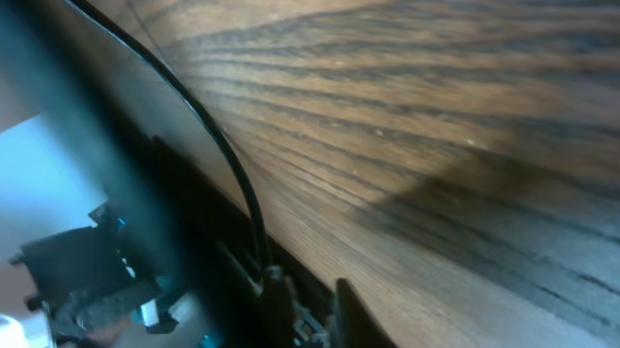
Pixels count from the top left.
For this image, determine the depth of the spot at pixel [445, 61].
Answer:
Around 46 millimetres.
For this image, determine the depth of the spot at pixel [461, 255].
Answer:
Around 75 millimetres.
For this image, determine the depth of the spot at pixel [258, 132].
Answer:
Around 127 millimetres.
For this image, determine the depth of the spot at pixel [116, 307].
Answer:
Around 310 millimetres.
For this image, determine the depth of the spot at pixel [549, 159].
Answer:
Around 44 millimetres.
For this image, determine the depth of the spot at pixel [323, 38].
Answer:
Around 63 millimetres.
